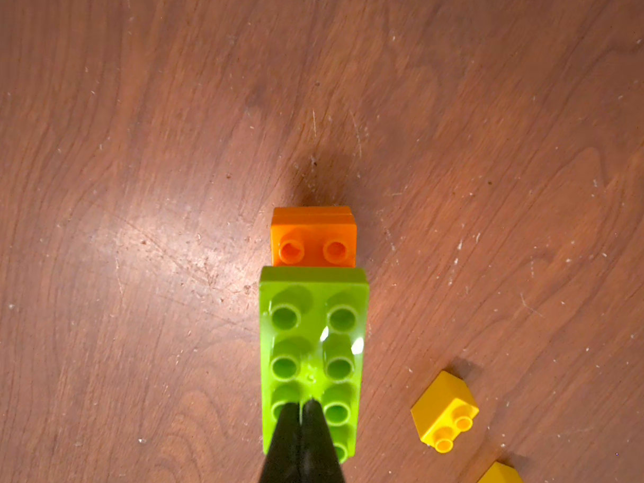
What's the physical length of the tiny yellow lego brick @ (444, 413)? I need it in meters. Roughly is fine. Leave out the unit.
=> 0.04
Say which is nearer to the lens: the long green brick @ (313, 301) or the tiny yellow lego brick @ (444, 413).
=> long green brick
